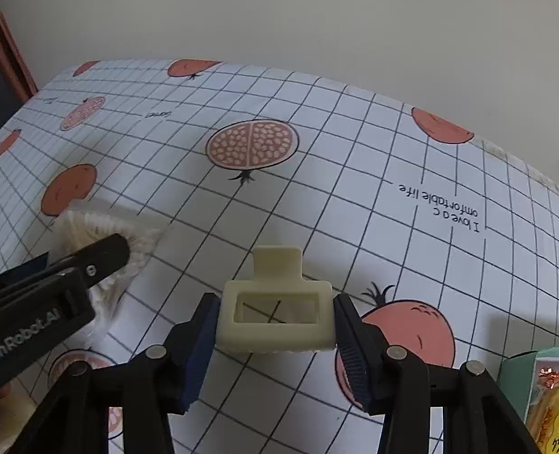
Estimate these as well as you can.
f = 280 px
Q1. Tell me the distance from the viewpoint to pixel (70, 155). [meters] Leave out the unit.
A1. 0.226

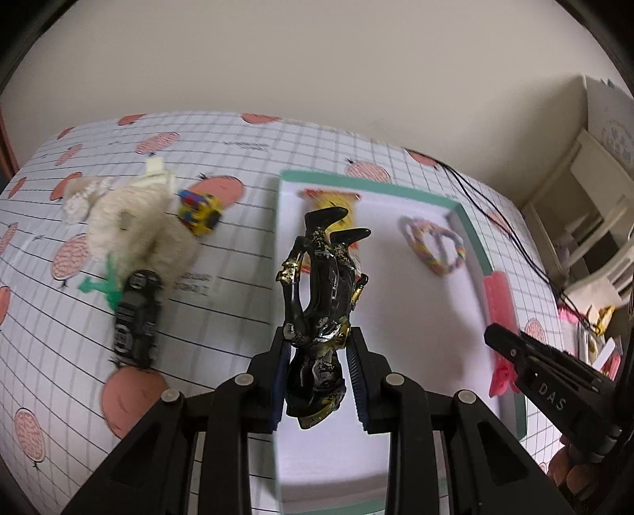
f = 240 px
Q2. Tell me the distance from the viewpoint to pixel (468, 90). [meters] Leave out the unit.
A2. 0.284

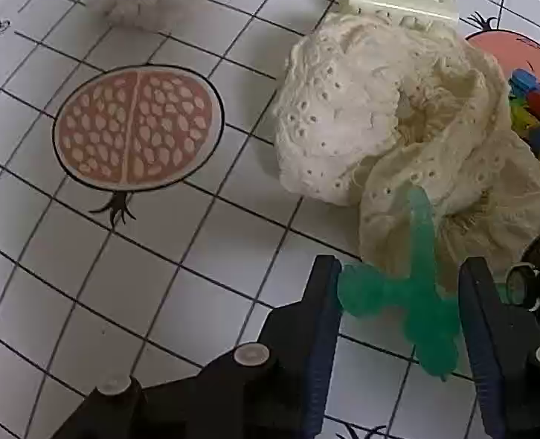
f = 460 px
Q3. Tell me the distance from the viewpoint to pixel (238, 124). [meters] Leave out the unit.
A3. 0.181

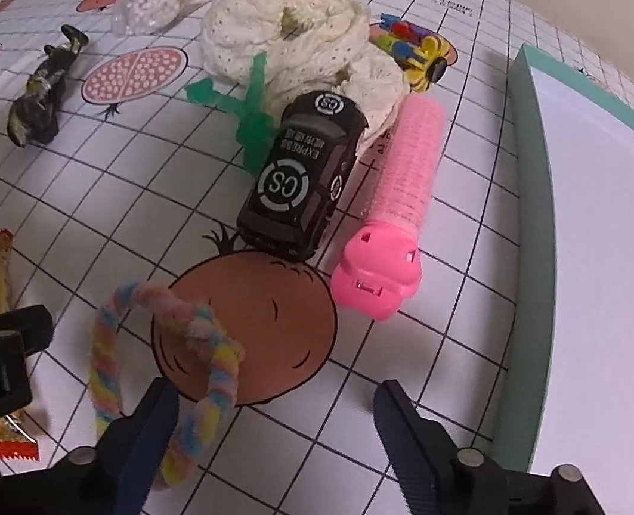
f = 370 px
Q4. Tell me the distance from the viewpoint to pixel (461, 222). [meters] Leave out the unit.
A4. 0.160

